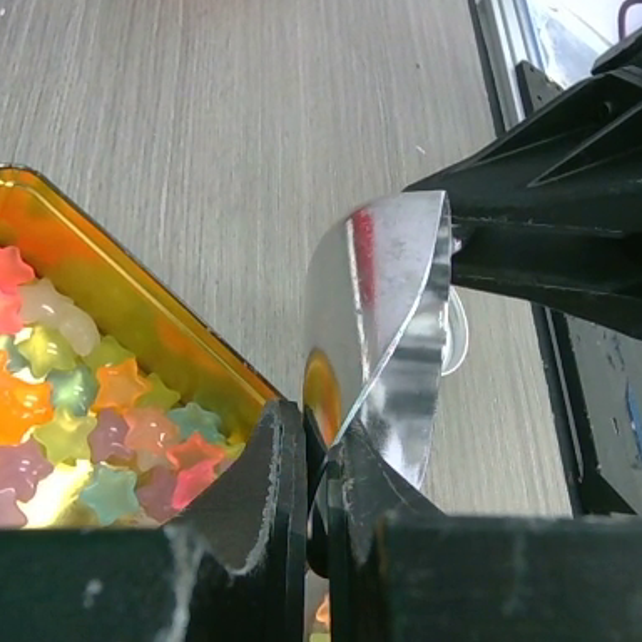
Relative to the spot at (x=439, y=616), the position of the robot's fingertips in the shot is higher.
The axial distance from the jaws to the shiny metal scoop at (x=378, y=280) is 0.8 in.
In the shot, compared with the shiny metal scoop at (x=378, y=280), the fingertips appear lower.
